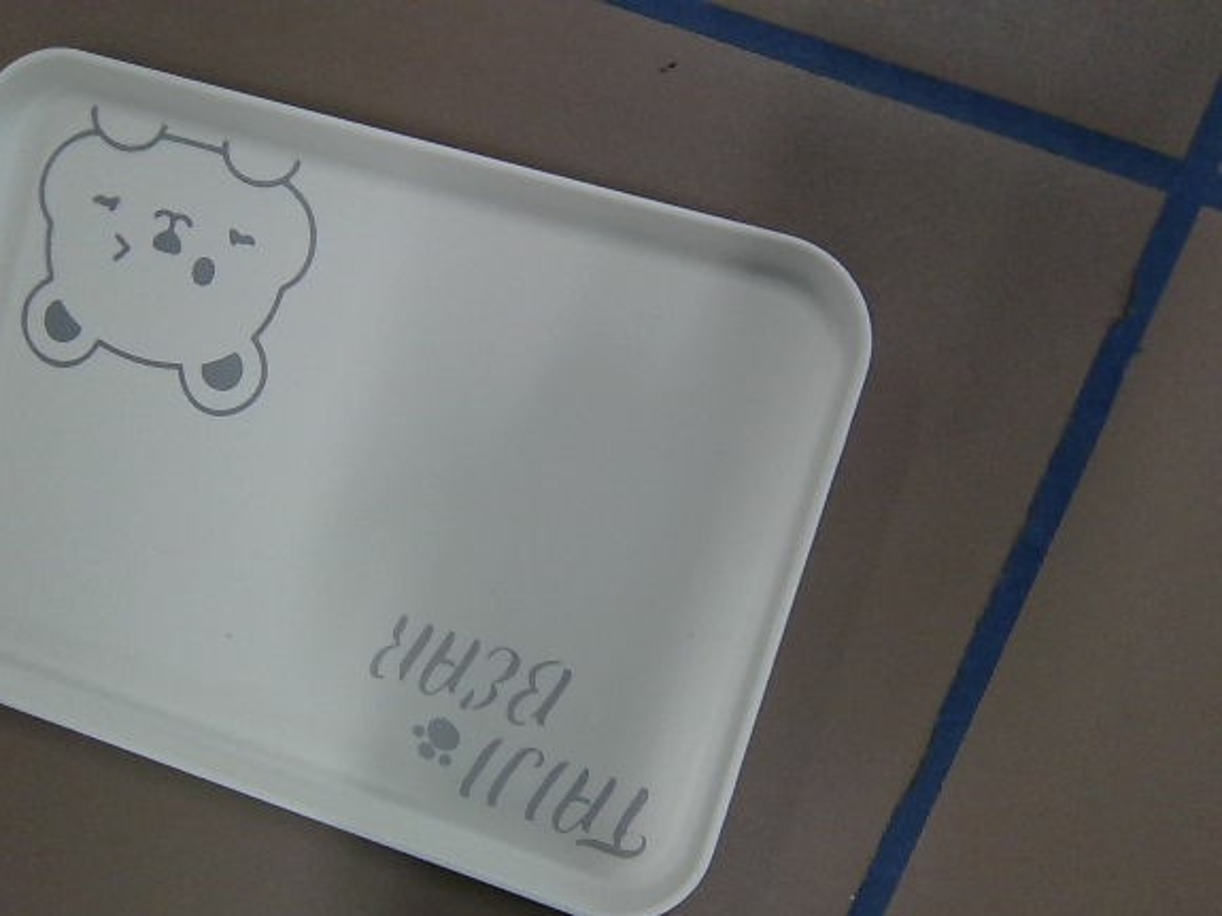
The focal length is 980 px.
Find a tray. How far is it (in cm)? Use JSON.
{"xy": [355, 472], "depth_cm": 32.9}
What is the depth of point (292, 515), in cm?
33.3
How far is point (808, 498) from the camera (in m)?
0.304
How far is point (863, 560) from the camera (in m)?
0.306
